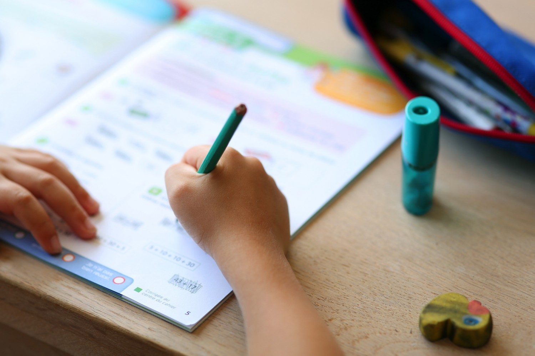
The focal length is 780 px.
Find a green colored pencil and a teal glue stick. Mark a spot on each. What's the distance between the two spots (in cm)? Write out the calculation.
Green colored pencil: at (222, 139), depth: about 47.5 cm
Teal glue stick: at (419, 154), depth: about 52.2 cm
Gap across the image: about 12.9 cm
Depth gap = 52.2 - 47.5 = 4.7 cm
Straight-line distance = sqrt(gap across the image^2 + depth gap^2) = sqrt(12.9^2 + 4.7^2) = 13.7 cm
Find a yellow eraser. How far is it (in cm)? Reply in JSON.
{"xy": [456, 320], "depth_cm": 46.9}
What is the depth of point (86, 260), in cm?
53.0
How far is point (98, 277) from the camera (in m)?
0.517
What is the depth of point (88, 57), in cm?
72.1
